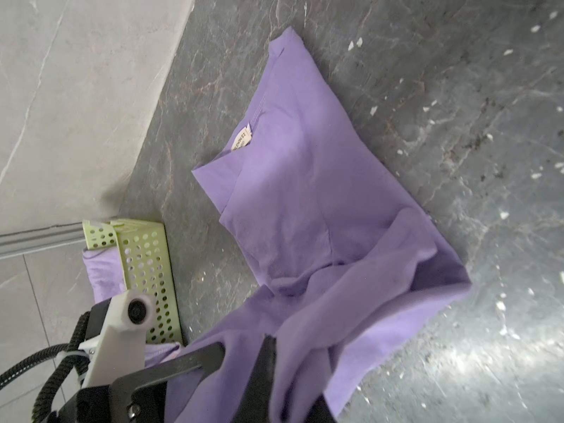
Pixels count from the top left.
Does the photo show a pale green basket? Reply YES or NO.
YES
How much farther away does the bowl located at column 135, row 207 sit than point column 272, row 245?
I can't tell, because I don't see any bowl.
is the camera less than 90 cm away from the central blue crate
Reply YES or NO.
I can't tell, because I don't see any central blue crate.
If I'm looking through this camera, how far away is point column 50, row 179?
About 45.5 cm
